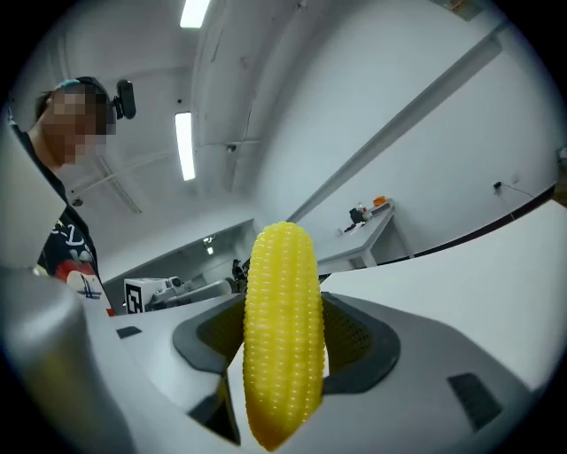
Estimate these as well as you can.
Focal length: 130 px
which is nearer, pixel 230,133 or pixel 328,184
pixel 328,184
How far away from the viewer does pixel 394,223 sit, in feet? No need to be exact. Digits only.
4
Tell me the distance between pixel 386,175 and pixel 349,255. Report lengths in feet. No need to be exact. Digits only.
4
What's the depth to pixel 386,175, in feet? No need to be exact. Digits only.
4
Tell me if pixel 349,255 is farther away than pixel 405,233. True or false?
False.
